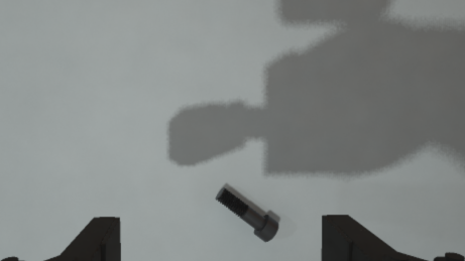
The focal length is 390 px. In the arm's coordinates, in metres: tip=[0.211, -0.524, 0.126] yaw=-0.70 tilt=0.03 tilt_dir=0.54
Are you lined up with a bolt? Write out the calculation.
Bolt: at (249, 216)
Where the gripper would land: (208, 177)
Offset right in the picture ≈ 0.026 m
Offset up in the picture ≈ -0.023 m
Picture right, in the arm's axes = (cos(yaw), sin(yaw)) = (cos(-0.70), sin(-0.70)) = (0.765, -0.644)
Picture up, in the arm's axes = (-sin(yaw), cos(yaw)) = (0.644, 0.765)
Move = offset right × picture right + offset up × picture up = 0.026 × (0.765, -0.644) + (-0.023) × (0.644, 0.765) = (0.005, -0.034) m
Goal = tip + move = (0.211, -0.524) + (0.005, -0.034) = (0.216, -0.558) m
Distance to move = √(0.005² + (-0.034)²) = 0.034 m
Lined up (within 0.02 m)? 0.034 ≥ 0.02, so no
